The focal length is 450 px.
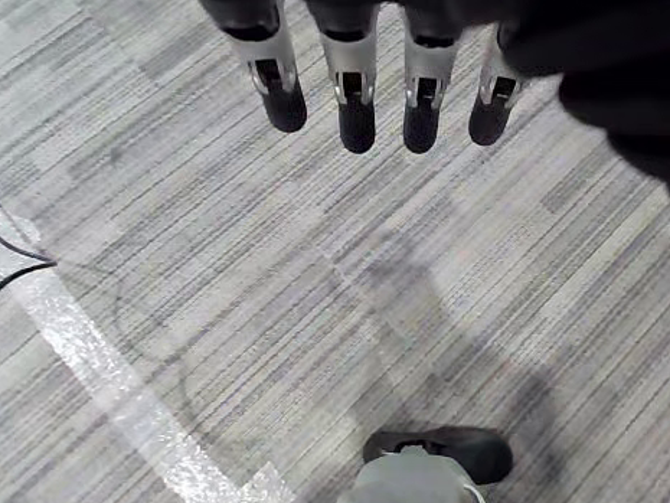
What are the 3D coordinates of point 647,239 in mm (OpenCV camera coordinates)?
(441, -16, 592)

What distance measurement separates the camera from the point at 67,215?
64.9 cm

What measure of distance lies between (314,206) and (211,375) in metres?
0.258

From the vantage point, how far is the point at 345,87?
15.4 cm

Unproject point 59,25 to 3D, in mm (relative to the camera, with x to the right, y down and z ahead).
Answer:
(-398, -330, 712)

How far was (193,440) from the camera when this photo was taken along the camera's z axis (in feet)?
1.956

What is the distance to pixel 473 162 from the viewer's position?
637 millimetres

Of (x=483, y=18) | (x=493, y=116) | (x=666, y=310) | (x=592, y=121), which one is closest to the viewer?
(x=483, y=18)

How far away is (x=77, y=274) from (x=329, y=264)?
32.6cm

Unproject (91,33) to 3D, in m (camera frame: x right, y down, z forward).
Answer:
(-0.351, -0.317, 0.706)

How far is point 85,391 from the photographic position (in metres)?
0.608

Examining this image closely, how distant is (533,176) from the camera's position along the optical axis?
62.6 centimetres

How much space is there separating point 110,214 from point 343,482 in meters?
0.467

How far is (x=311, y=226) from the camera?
0.627 metres

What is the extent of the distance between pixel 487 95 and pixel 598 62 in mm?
91

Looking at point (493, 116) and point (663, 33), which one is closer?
point (663, 33)

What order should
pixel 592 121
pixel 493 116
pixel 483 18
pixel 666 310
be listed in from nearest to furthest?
1. pixel 483 18
2. pixel 592 121
3. pixel 493 116
4. pixel 666 310

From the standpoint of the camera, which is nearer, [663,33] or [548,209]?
[663,33]

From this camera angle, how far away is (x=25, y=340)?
0.623 m

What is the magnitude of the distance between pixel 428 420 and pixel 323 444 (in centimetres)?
13.9

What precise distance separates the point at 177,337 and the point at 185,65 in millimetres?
390

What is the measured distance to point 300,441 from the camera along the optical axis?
587mm
